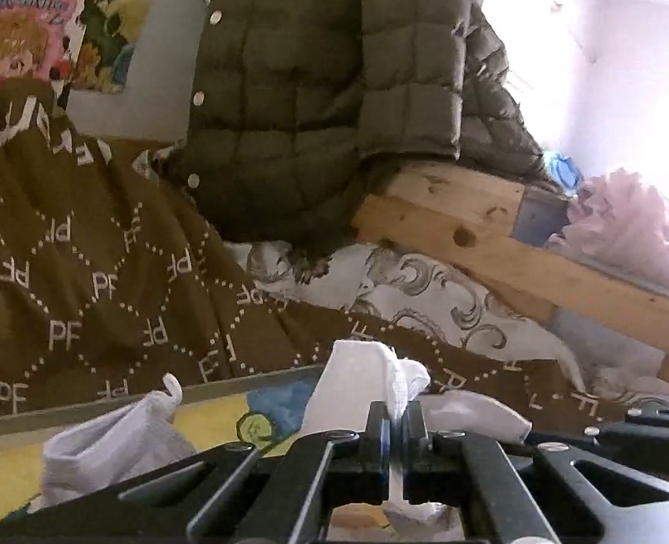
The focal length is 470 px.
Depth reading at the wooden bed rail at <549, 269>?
51.6 cm
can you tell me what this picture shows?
a black gripper holds a piece of white fabric in front of a bed with brown "pf" patterned bedding, with a dark puffer jacket hanging above, wooden boards and a fluffy pink thing off to the right.
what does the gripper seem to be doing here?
picking up a white cloth item
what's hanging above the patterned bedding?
a dark quilted puffer jacket
